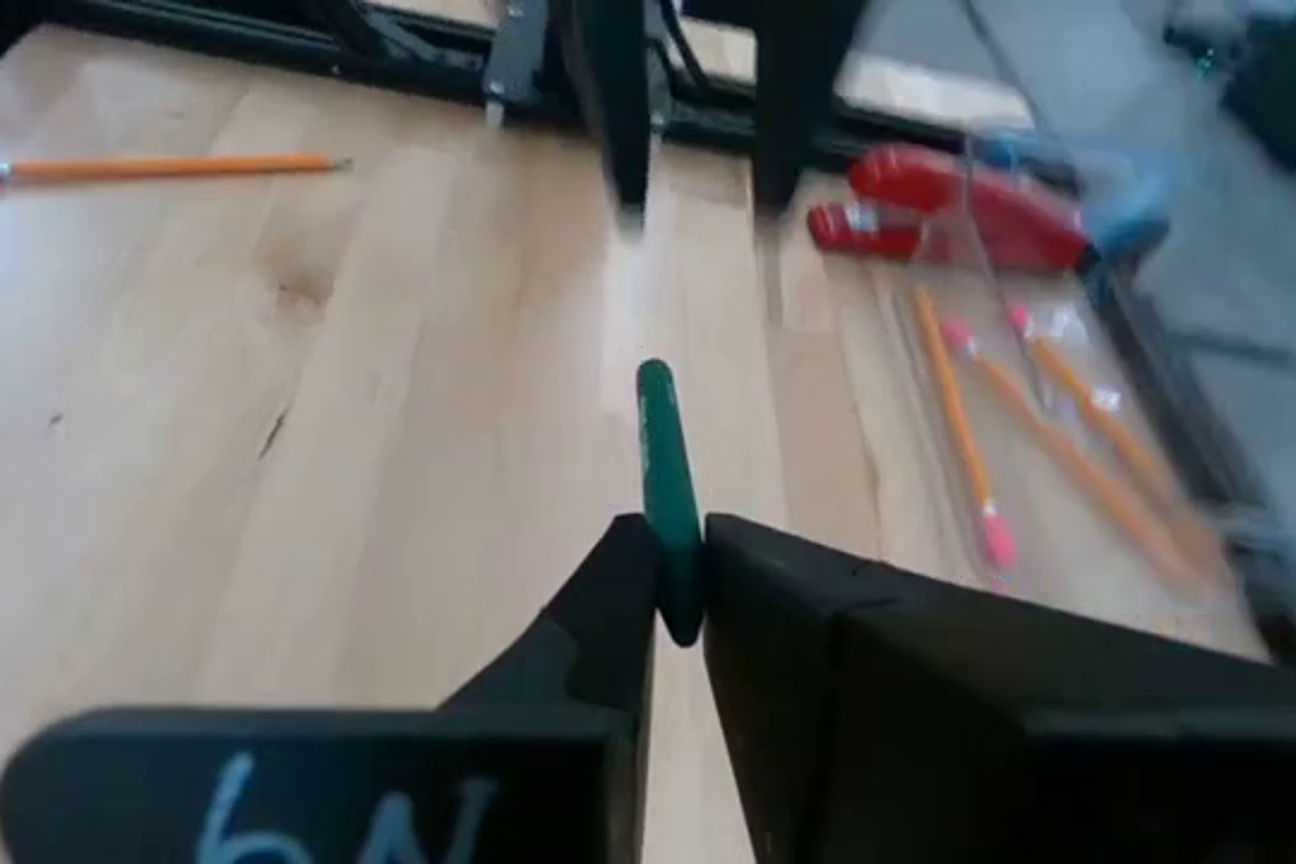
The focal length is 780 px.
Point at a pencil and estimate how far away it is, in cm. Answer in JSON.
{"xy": [1107, 490], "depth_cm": 42.2}
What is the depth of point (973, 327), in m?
0.485
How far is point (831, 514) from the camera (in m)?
0.377
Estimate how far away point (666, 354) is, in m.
0.421
